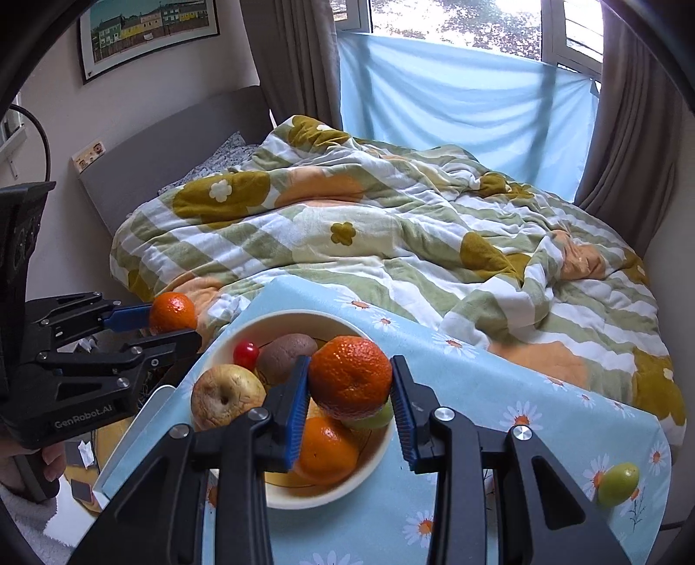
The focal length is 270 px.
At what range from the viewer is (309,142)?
84.2 centimetres

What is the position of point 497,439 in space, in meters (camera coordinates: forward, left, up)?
(0.067, -0.048, -0.046)

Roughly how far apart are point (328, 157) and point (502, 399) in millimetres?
818

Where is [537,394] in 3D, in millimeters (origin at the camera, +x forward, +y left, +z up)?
(228, -211, -108)

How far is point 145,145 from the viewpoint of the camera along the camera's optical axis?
72.9cm

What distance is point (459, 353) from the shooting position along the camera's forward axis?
27.8 centimetres

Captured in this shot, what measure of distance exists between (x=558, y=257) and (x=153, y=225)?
1193mm

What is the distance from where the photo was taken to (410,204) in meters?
0.745

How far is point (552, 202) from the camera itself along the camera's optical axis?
76.9 centimetres

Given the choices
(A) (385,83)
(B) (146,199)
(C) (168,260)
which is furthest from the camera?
(A) (385,83)

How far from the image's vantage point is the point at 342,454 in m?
0.175

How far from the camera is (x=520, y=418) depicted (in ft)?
0.707

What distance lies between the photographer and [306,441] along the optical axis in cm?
17.9

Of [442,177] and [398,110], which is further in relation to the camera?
[398,110]

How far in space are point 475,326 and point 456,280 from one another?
0.640 ft

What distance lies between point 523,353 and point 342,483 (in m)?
0.416

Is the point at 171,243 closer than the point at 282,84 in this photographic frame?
Yes

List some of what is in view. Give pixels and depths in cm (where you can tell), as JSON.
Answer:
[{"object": "green fruit", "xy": [618, 483]}, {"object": "brown kiwi", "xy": [292, 353]}, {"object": "bowl", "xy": [278, 320], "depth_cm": 28.4}, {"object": "blue daisy cloth", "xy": [500, 378], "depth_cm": 24.9}]
